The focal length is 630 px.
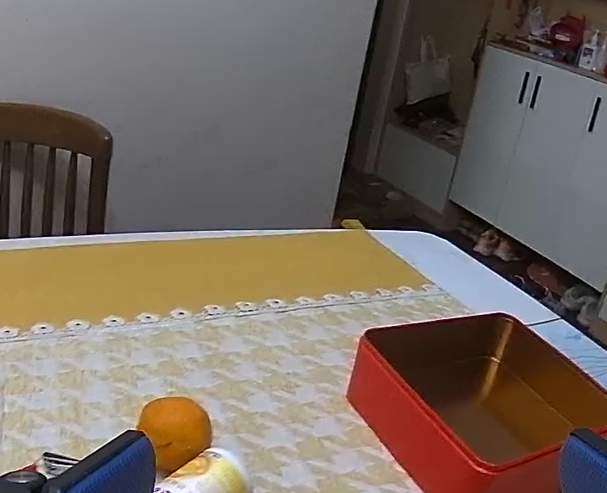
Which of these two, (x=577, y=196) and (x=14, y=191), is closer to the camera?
(x=14, y=191)

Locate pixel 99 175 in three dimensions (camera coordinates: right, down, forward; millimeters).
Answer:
(-399, -142, 1183)

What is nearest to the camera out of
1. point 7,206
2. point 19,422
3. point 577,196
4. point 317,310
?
point 19,422

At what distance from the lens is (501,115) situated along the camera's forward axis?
2.727 meters

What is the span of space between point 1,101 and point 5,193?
199 mm

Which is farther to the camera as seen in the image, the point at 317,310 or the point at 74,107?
the point at 74,107

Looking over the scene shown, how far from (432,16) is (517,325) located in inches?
121.38

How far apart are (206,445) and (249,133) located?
1.199 m

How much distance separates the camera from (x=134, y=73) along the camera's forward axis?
4.403 feet

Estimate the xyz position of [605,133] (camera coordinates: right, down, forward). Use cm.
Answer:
(117.7, -46.3, 225.0)

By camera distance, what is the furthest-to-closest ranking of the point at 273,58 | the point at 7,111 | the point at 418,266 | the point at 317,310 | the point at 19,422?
the point at 273,58 → the point at 7,111 → the point at 418,266 → the point at 317,310 → the point at 19,422

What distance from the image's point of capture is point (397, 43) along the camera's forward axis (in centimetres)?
333.5

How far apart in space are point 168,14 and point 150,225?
1.677ft

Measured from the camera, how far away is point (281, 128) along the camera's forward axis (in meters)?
1.589

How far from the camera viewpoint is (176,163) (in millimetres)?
1489

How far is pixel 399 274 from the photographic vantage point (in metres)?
0.804

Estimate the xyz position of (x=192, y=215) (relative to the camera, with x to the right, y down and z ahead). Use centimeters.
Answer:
(-28.0, -7.9, 156.7)

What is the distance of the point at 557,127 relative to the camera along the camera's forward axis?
2.457 metres

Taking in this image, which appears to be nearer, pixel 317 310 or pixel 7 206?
pixel 317 310

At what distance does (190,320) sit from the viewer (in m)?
0.621

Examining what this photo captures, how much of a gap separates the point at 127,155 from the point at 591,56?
220.9cm

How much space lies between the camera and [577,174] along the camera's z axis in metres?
2.389

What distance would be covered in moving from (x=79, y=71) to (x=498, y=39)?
2.148 m
